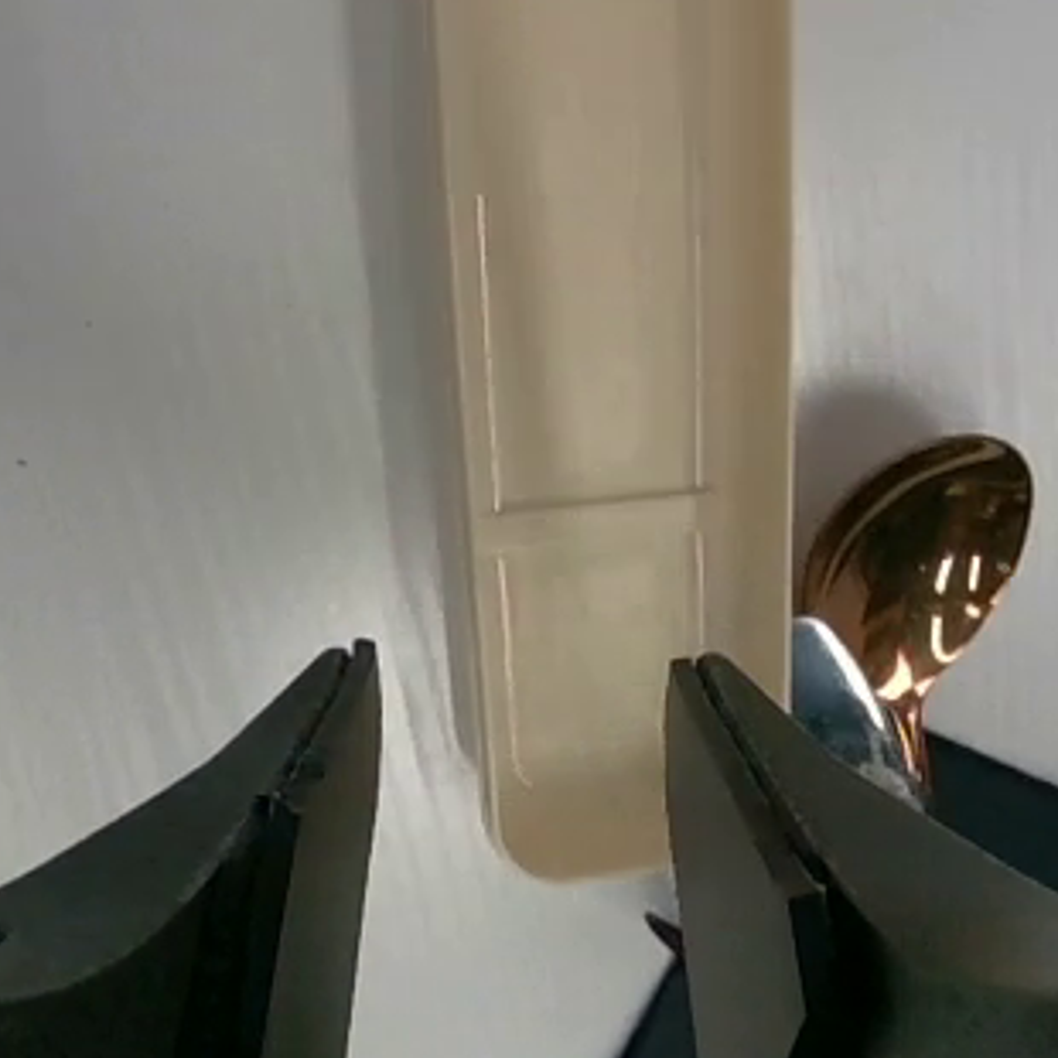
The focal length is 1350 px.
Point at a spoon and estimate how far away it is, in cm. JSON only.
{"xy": [912, 558], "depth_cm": 21.4}
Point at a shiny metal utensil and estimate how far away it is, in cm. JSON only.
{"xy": [837, 708], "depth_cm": 22.9}
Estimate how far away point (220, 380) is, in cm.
19.9
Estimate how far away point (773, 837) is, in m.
0.096
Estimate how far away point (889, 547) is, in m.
0.213
